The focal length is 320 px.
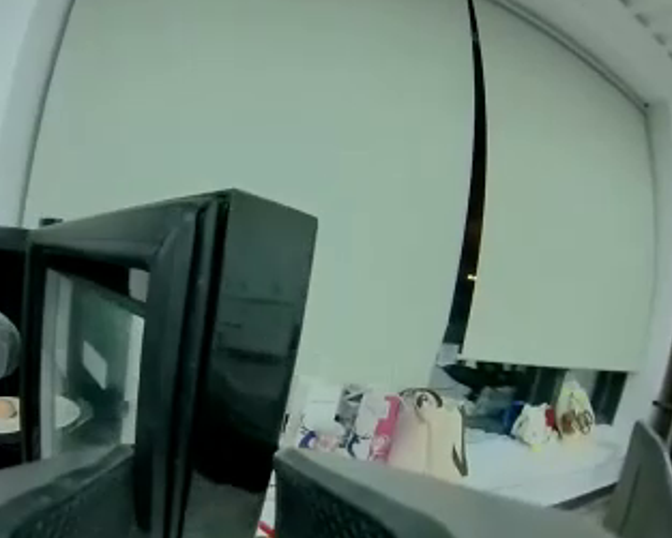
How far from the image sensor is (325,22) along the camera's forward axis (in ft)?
3.83

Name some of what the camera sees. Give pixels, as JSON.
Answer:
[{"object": "plate", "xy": [11, 412]}, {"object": "door", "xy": [172, 374]}]

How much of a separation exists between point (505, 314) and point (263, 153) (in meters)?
1.23

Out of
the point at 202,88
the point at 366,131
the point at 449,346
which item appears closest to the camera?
the point at 202,88

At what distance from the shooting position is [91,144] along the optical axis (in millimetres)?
856

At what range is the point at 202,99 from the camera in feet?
3.30

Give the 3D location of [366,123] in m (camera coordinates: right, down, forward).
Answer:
(0.137, -0.550, 1.244)

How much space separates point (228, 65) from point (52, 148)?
28.14 inches

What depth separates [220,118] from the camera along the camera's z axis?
103.3cm

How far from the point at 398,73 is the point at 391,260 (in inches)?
29.63

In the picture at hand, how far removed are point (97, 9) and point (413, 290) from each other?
166.5cm

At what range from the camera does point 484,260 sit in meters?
1.43

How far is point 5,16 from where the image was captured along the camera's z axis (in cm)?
54.9

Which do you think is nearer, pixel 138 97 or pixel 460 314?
pixel 138 97

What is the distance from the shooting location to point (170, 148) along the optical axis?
0.97 meters

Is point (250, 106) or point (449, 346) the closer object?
point (250, 106)

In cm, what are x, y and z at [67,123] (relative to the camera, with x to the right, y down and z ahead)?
(-88.5, -54.8, 81.4)

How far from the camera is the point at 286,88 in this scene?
1.12 meters
